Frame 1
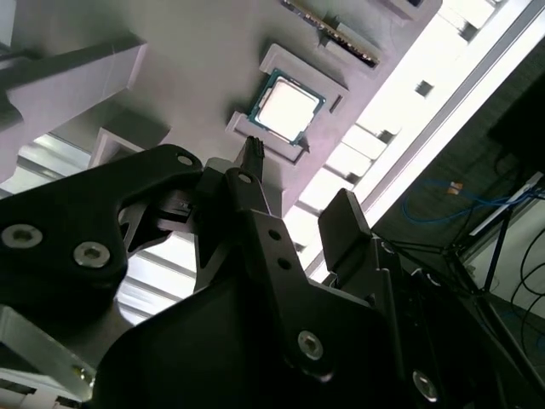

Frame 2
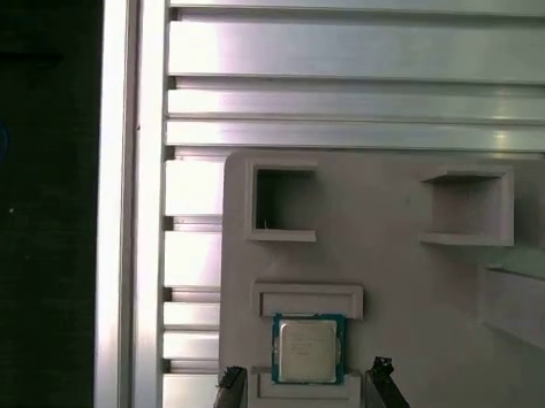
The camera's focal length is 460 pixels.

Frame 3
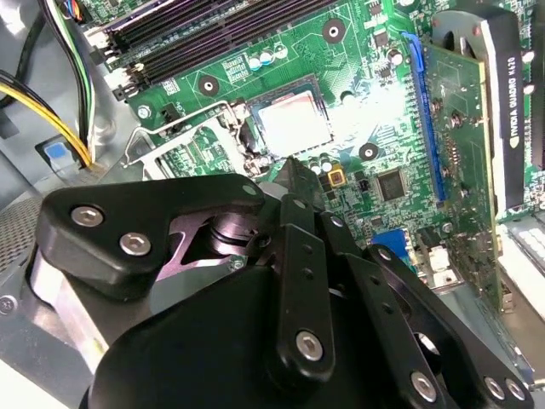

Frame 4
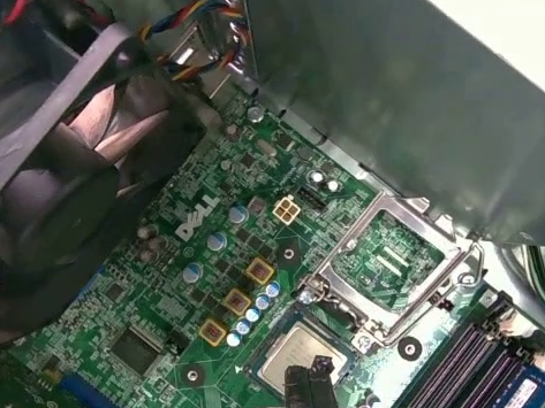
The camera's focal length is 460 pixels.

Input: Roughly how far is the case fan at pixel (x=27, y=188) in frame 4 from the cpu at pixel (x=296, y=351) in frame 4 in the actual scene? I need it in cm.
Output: 14.7 cm
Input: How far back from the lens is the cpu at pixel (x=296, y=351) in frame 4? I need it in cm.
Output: 21.5 cm
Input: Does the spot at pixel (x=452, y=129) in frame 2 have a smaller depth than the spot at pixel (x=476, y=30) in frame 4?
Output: no
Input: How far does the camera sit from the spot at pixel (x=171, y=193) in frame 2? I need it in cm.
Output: 26.0 cm
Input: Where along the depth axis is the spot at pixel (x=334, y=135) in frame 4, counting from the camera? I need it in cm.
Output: 22.1 cm
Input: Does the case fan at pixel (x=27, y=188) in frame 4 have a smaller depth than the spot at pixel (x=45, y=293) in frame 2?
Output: yes
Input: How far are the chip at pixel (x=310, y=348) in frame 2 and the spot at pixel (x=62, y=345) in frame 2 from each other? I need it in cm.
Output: 105.6 cm
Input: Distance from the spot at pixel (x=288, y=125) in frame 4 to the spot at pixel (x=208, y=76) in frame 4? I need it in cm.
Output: 4.9 cm
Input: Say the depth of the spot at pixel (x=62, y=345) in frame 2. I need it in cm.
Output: 110.9 cm
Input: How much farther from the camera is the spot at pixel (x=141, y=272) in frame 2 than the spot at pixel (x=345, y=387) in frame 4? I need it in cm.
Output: 3.8 cm
